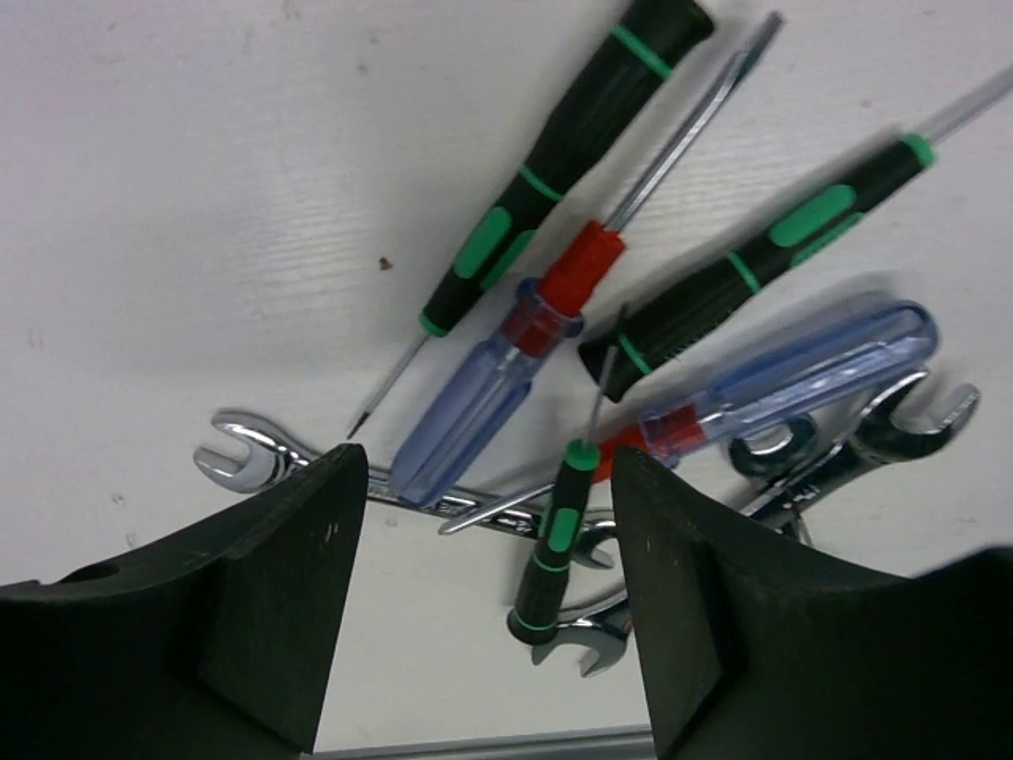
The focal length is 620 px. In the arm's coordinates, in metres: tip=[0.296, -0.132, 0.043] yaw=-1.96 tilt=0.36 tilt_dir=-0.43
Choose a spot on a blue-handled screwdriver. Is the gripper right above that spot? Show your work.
Blue-handled screwdriver: at (483, 404)
Where the gripper would land: (487, 400)
Error right in the picture ≈ -0.001 m
Error up in the picture ≈ -0.001 m
Picture right, in the arm's axes = (cos(yaw), sin(yaw)) = (cos(-1.96), sin(-1.96)) = (-0.379, -0.925)
Picture up, in the arm's axes = (-sin(yaw), cos(yaw)) = (0.925, -0.379)
Move = error right * picture right + error up * picture up = -0.001 * (-0.379, -0.925) + (-0.001) * (0.925, -0.379) = (-0.001, 0.001) m
Target = tip + move = (0.296, -0.132) + (-0.001, 0.001) = (0.295, -0.131) m
Length of the move = sqrt((-0.001)^2 + 0.001^2) = 0.001 m
Lined up (within 0.02 m)? 0.001 < 0.02, so yes
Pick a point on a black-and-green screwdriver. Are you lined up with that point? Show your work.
Black-and-green screwdriver: at (554, 547)
Where the gripper would land: (487, 400)
Error right in the picture ≈ 0.020 m
Error up in the picture ≈ -0.051 m
Picture right, in the arm's axes = (cos(yaw), sin(yaw)) = (cos(-1.96), sin(-1.96)) = (-0.379, -0.925)
Picture up, in the arm's axes = (-sin(yaw), cos(yaw)) = (0.925, -0.379)
Move = error right * picture right + error up * picture up = 0.020 * (-0.379, -0.925) + (-0.051) * (0.925, -0.379) = (-0.055, 0.001) m
Target = tip + move = (0.296, -0.132) + (-0.055, 0.001) = (0.241, -0.131) m
Length of the move = sqrt((-0.055)^2 + 0.001^2) = 0.055 m
Lined up (within 0.02 m)? 0.055 >= 0.02, so no
